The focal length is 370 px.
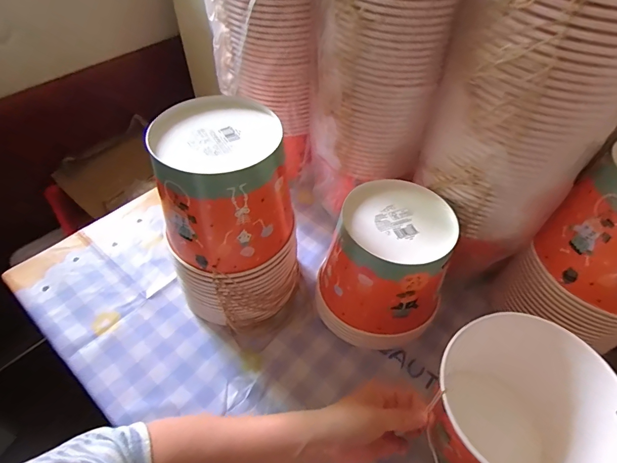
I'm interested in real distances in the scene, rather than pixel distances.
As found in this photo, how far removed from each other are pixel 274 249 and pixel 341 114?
0.186 meters

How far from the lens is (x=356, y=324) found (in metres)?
0.474

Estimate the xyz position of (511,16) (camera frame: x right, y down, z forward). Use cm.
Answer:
(16.4, -17.4, 30.3)

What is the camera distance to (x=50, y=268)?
556 millimetres

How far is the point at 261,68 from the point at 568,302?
1.585 ft

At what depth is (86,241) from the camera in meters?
0.594

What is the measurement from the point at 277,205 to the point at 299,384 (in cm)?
23.5

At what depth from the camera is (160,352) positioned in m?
0.488

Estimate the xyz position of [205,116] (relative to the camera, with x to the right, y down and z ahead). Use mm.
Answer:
(-111, -124, 403)

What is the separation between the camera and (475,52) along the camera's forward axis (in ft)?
1.129

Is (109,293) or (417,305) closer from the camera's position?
(417,305)

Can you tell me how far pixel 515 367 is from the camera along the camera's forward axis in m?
0.425

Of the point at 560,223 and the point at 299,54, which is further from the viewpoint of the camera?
the point at 299,54

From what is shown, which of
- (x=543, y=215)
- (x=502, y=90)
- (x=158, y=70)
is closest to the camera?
(x=502, y=90)

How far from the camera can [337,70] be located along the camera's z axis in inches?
16.83

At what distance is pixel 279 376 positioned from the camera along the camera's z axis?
0.474 m

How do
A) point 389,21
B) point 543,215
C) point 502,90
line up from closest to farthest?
point 502,90, point 389,21, point 543,215

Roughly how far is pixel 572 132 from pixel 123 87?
3.493 feet

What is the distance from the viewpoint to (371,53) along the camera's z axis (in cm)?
39.9

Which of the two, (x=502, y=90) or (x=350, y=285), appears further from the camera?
(x=350, y=285)

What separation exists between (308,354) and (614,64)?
0.432m

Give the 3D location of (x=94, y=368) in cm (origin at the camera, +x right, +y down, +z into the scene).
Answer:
(-26.7, 17.1, 46.6)

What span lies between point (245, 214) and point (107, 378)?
28.5cm
